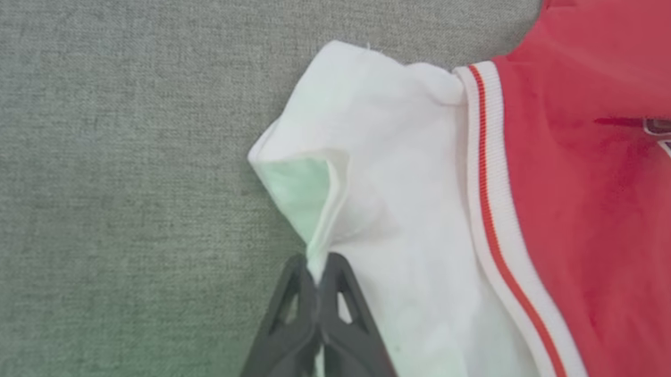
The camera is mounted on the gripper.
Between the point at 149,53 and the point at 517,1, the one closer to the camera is the point at 149,53.
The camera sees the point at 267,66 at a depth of 15.5 cm.
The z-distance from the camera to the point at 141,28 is 15.0 cm.
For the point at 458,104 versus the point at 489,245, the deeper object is the point at 458,104.
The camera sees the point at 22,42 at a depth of 13.8 cm.
